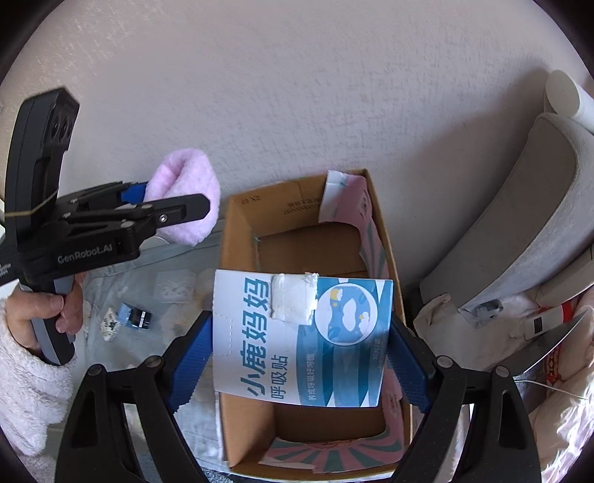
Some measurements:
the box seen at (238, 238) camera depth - 27.9 cm
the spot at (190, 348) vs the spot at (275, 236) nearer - The spot at (190, 348)
